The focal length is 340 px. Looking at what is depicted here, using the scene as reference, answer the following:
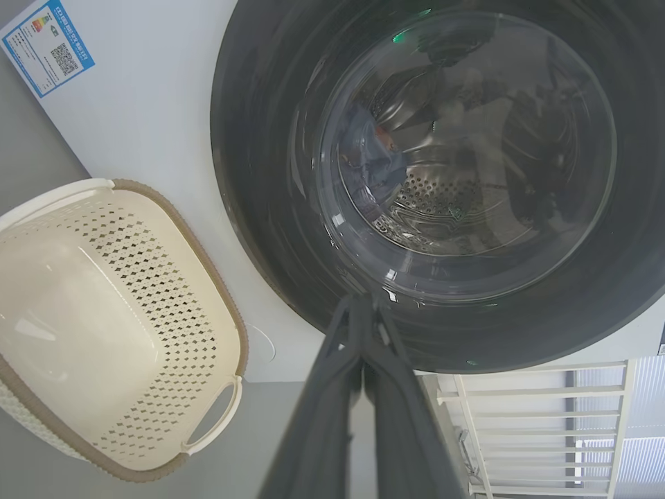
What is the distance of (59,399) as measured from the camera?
40.0 cm

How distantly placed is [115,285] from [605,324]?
594 mm

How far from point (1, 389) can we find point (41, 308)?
0.160 meters

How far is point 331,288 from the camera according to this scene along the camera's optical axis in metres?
0.392

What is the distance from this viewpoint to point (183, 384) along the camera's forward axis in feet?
1.561

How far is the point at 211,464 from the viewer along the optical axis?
544mm

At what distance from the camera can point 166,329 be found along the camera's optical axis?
50.9cm

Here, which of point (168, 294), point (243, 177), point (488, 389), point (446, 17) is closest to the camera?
point (446, 17)

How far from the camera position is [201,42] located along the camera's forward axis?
32.3 cm

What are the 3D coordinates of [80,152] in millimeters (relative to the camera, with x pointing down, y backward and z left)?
(-121, -443, 313)

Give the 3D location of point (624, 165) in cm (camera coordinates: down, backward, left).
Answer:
(-7.4, -26.6, -25.7)

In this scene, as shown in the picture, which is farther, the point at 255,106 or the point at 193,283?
the point at 193,283

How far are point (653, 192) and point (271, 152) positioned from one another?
0.342 m

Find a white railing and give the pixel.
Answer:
[537,394]

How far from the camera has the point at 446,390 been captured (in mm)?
1419

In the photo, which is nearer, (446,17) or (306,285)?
(446,17)

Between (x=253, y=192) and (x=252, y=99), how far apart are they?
9.1 centimetres

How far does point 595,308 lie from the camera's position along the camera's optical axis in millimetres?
314
